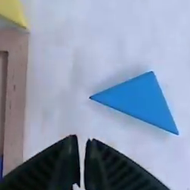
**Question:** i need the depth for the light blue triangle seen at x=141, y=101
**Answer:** 7 inches

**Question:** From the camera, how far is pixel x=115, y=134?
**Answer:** 7 inches

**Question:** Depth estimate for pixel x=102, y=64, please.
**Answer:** 7 inches

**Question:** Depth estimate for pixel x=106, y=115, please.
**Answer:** 7 inches

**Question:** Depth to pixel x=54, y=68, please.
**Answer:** 7 inches

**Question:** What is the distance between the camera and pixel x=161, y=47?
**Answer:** 7 inches

